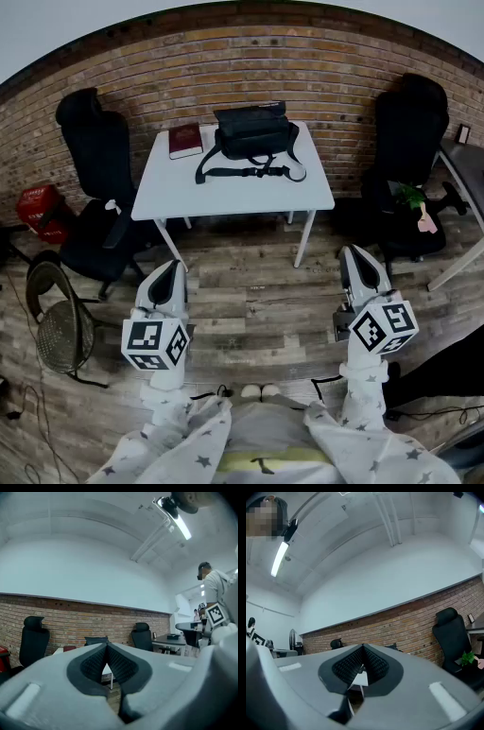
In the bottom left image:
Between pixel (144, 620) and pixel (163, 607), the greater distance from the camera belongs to pixel (163, 607).
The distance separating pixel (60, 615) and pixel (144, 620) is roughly 163.2 cm.
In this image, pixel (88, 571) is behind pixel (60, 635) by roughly 21.9 cm.
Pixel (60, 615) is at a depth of 78.2 cm.
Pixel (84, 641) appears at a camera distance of 89.5 cm.
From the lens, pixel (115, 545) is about 144.6 cm away.
